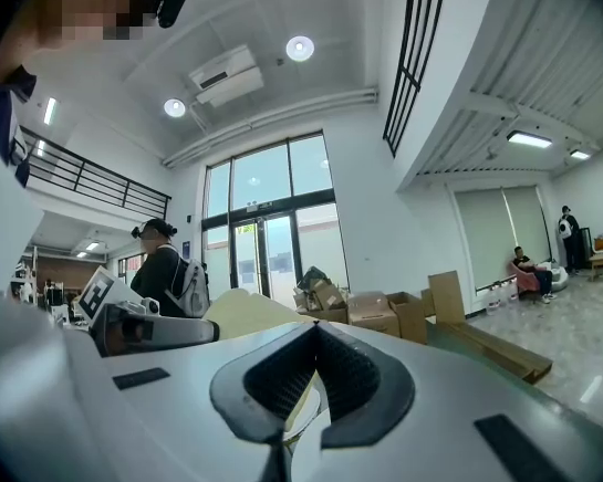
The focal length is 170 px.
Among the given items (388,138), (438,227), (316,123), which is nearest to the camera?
(438,227)

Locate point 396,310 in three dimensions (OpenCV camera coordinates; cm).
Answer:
(108.8, 80.7, 167.3)

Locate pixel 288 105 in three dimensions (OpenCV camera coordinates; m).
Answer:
(-0.362, -3.158, 3.287)

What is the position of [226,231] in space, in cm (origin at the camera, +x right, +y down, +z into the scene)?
(-185.7, -23.0, 397.9)

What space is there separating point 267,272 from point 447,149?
4042 mm

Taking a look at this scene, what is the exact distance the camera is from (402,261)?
103.53 inches

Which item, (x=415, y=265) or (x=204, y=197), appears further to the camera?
(x=204, y=197)

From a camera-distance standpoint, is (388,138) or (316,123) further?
(316,123)

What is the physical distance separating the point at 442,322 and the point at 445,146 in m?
2.828

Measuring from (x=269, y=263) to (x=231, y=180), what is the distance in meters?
2.488

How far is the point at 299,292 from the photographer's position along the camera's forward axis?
2718 millimetres

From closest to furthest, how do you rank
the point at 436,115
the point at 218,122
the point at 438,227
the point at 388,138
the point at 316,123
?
1. the point at 436,115
2. the point at 438,227
3. the point at 388,138
4. the point at 316,123
5. the point at 218,122

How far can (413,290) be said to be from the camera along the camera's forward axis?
249.1 centimetres

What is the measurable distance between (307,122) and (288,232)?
2.778 metres

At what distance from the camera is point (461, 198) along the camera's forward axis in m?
2.509

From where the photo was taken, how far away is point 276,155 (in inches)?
157.65

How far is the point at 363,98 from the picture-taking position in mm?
3043

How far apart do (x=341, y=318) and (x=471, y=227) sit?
10.269 ft

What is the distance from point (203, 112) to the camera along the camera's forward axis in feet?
11.809

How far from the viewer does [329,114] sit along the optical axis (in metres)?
3.552

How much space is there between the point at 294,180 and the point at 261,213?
1.070 m

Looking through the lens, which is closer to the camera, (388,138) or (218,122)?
(388,138)

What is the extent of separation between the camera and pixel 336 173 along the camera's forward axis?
10.770ft
